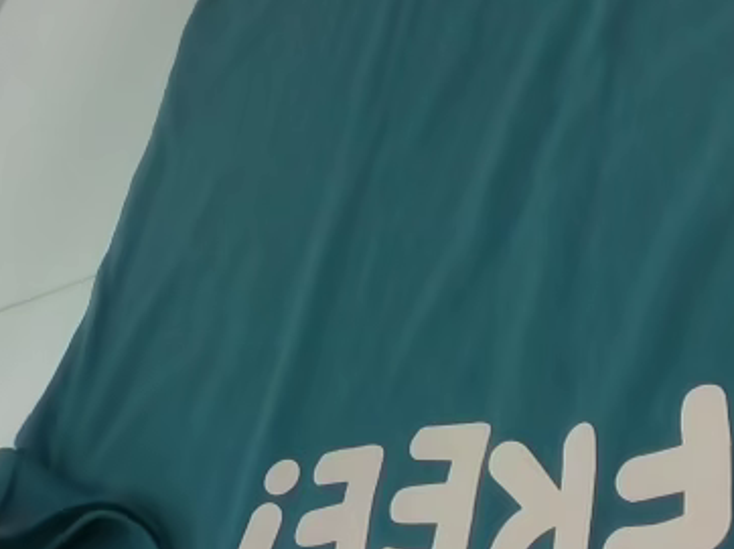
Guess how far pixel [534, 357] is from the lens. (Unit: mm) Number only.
361
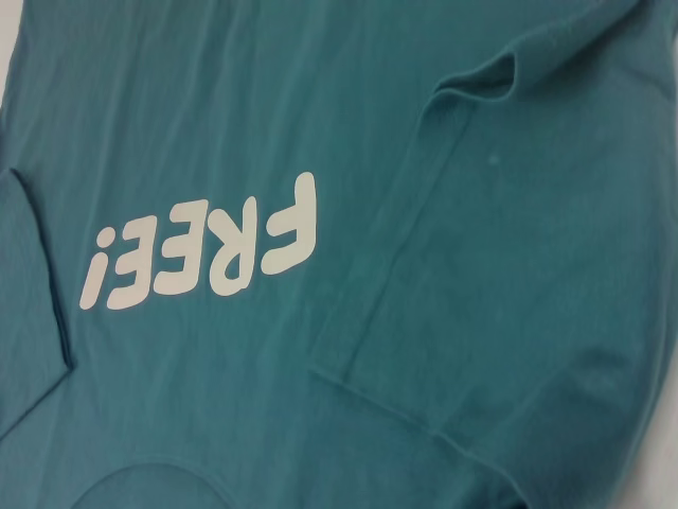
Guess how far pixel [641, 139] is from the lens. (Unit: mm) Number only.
221
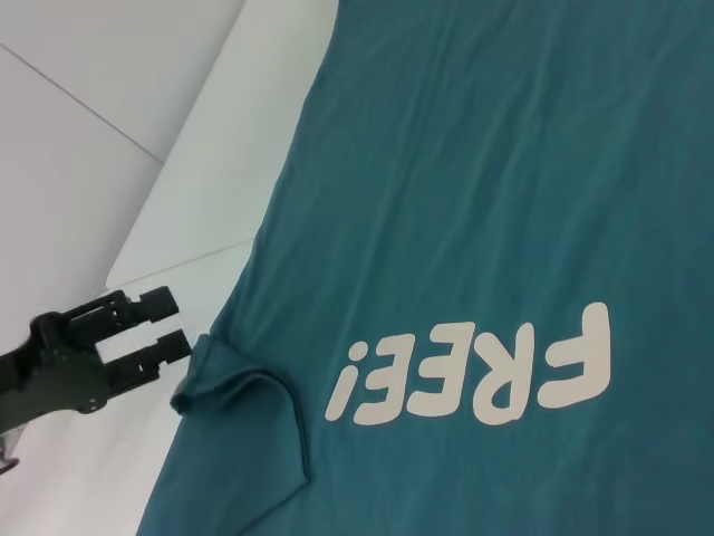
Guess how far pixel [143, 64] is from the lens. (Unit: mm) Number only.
939
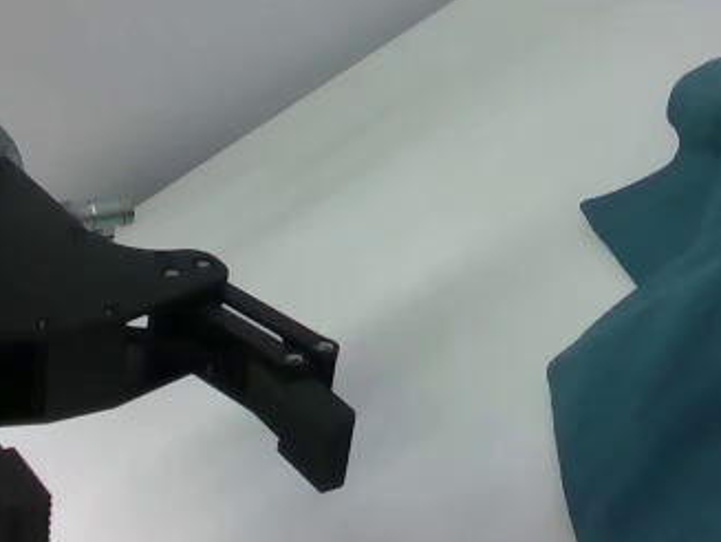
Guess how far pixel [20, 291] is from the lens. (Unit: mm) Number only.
317
